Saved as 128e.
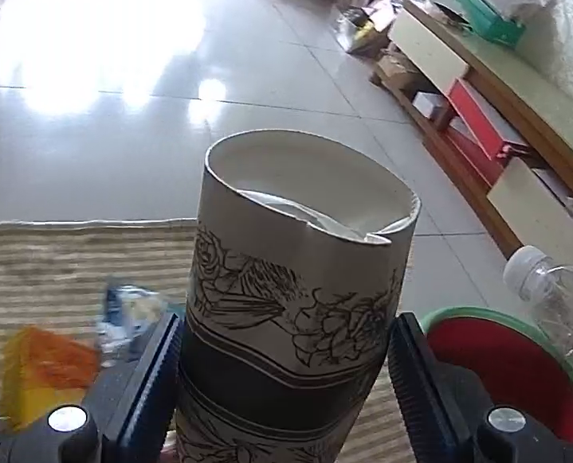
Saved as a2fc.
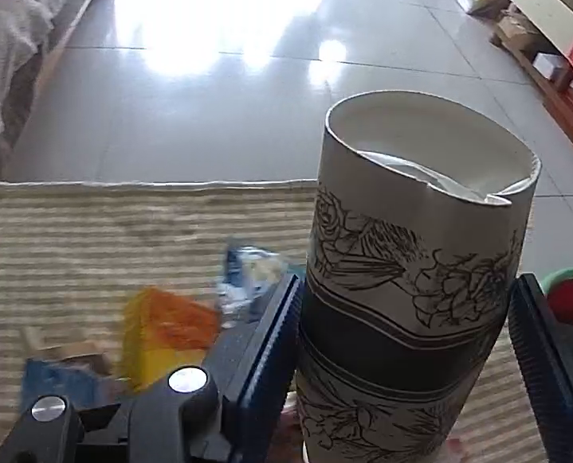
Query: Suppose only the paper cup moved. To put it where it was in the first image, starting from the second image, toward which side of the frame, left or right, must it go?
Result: left
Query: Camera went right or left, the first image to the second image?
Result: left
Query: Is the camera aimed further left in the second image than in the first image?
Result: yes
